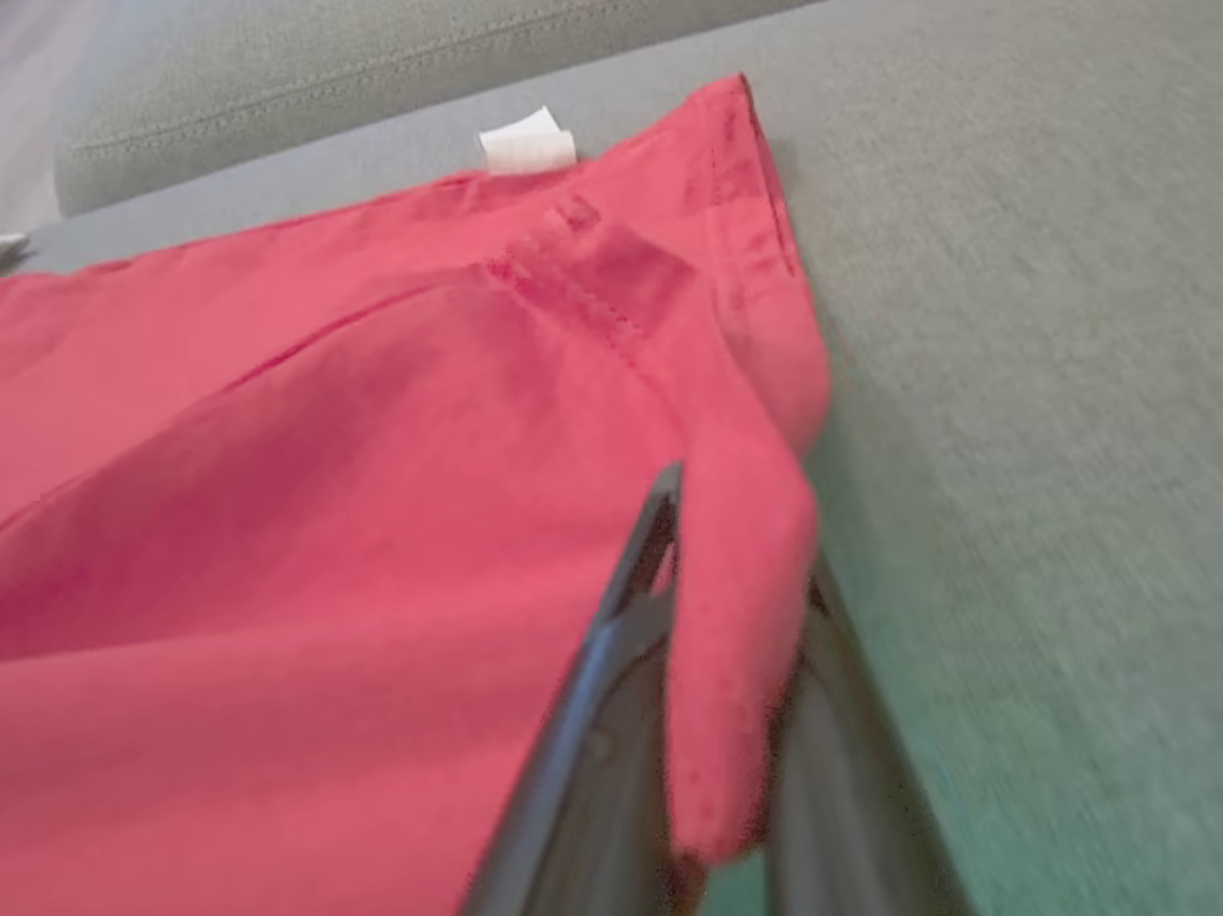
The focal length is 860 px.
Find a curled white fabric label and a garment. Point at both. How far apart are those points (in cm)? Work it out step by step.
Curled white fabric label: at (527, 149), depth ≈ 26.9 cm
Garment: at (178, 510), depth ≈ 17.6 cm
Difference in the image plane ≈ 11.6 cm
Depth difference = 26.9 - 17.6 = 9.3 cm
Total distance = √(difference in the image plane² + depth difference²) = √(11.6² + 9.3²) = 14.9 cm
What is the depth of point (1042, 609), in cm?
14.6
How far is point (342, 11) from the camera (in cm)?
45.0
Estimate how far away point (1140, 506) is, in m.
0.155
